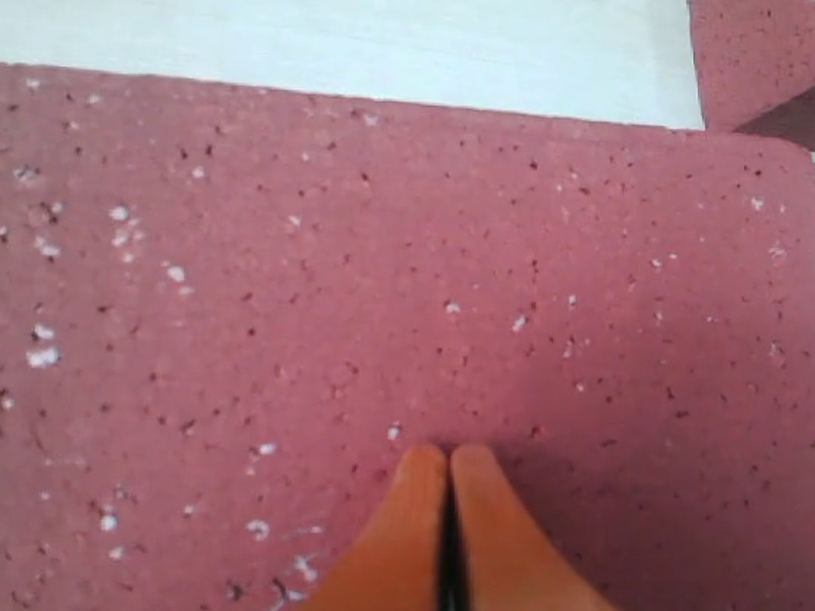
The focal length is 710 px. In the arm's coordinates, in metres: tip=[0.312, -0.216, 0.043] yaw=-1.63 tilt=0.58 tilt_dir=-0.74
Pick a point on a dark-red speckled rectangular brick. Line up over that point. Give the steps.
Dark-red speckled rectangular brick: pixel (255, 290)
Spot straight below the gripper: (448, 504)
Error right in the image ≈ -0.032 m
Error up in the image ≈ 0.035 m
Image right, in the arm's axes = (cos(yaw), sin(yaw)) = (cos(-1.63), sin(-1.63)) = (-0.059, -0.998)
Image up, in the arm's axes = (-sin(yaw), cos(yaw)) = (0.998, -0.059)
Move = error right × image right + error up × image up = -0.032 × (-0.059, -0.998) + 0.035 × (0.998, -0.059) = (0.037, 0.030) m
Goal = tip + move = (0.312, -0.216) + (0.037, 0.030) = (0.349, -0.186) m
Distance to move = √(0.037² + 0.030²) = 0.048 m
Lined up before moving (within 0.02 m)? 0.048 ≥ 0.02, so no
